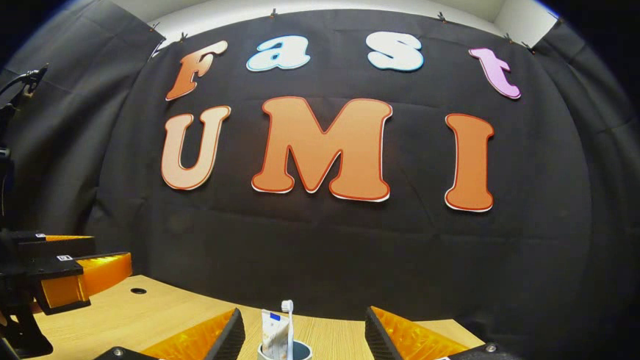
- shallower of the surface at (134, 231) and the surface at (487, 267): surface at (487, 267)
- distance from camera to the surface at (181, 184) (cm): 65
- Euclidean distance the surface at (181, 184) to the surface at (128, 127) (cm): 42
- straight-line distance the surface at (487, 267) to the surface at (372, 219) (cm): 38
- less depth (the surface at (128, 127) vs the surface at (372, 219)): surface at (372, 219)
- the surface at (259, 128) camera range (cm): 63
